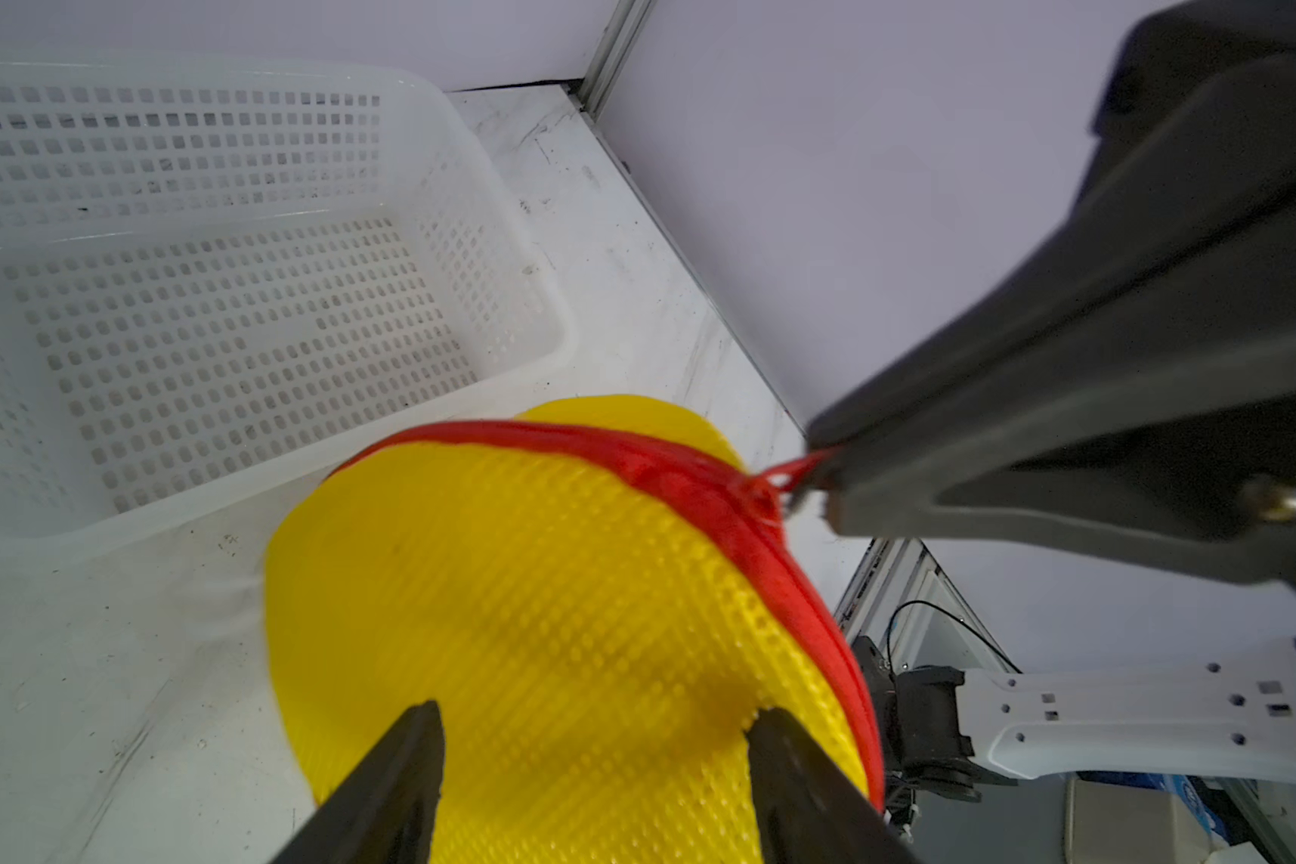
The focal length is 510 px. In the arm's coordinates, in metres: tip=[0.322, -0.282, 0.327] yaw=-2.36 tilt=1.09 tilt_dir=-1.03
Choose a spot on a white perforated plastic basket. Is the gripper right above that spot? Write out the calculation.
White perforated plastic basket: pixel (216, 266)
Spot straight below the gripper: (582, 740)
Offset right in the picture ≈ -0.203 m
Offset up in the picture ≈ 0.306 m
Picture right, in the arm's axes = (cos(yaw), sin(yaw)) = (cos(-2.36), sin(-2.36)) = (-0.710, -0.704)
Picture up, in the arm's axes = (-sin(yaw), cos(yaw)) = (0.704, -0.710)
Move = offset right × picture right + offset up × picture up = -0.203 × (-0.710, -0.704) + 0.306 × (0.704, -0.710) = (0.360, -0.074) m
Target = tip + move = (0.322, -0.282) + (0.360, -0.074) = (0.682, -0.356) m
Distance to move = √(0.360² + (-0.074)²) = 0.368 m
Lined up (within 0.02 m)? 0.368 ≥ 0.02, so no
